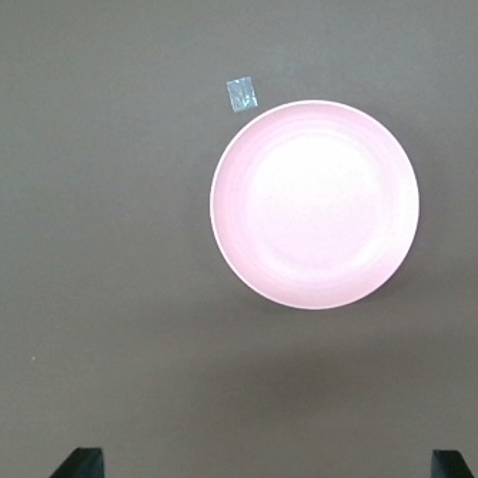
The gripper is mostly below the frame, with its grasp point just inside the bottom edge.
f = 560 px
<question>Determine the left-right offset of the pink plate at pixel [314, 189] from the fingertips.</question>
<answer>2.0 centimeters to the right</answer>
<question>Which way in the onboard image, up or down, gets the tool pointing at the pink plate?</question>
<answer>up</answer>
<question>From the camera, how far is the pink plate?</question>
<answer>54.0 centimeters</answer>
